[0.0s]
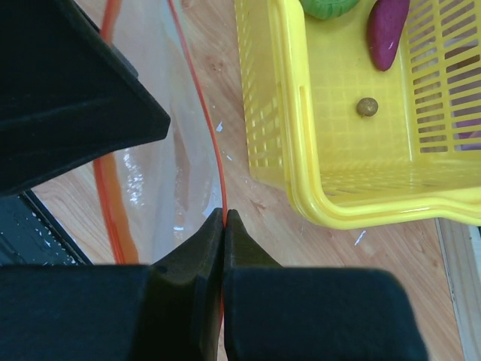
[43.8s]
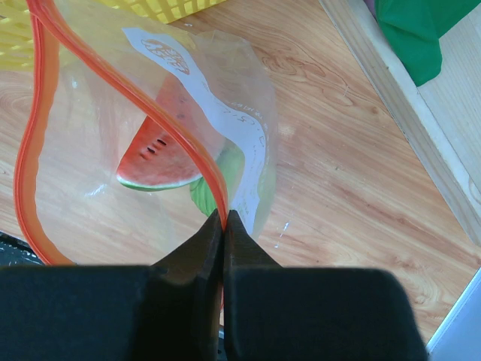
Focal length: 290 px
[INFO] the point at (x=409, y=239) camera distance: 415 millimeters
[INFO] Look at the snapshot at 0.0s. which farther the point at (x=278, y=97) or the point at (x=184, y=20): the point at (x=184, y=20)
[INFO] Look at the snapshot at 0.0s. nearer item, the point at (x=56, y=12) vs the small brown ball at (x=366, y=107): the point at (x=56, y=12)
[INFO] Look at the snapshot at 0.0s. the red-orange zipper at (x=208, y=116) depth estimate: 382 millimeters
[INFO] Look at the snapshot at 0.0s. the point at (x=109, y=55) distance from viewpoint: 90 millimeters
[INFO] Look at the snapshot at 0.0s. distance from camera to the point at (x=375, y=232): 423 millimeters
